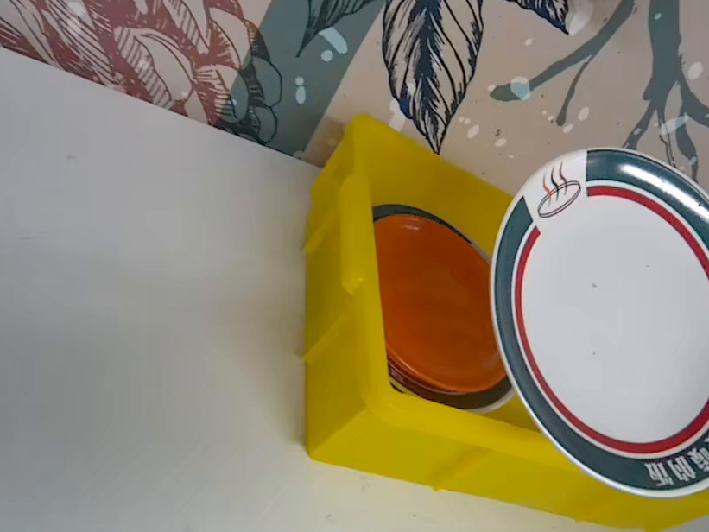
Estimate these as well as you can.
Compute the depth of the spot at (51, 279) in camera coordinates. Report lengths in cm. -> 34.3 cm.
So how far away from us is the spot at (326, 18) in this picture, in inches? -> 19.0 in.
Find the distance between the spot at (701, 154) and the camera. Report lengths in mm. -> 685 mm.
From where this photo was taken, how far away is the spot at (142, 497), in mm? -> 302 mm.
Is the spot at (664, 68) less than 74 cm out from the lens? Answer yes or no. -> Yes.
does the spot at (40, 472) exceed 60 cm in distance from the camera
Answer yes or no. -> No.
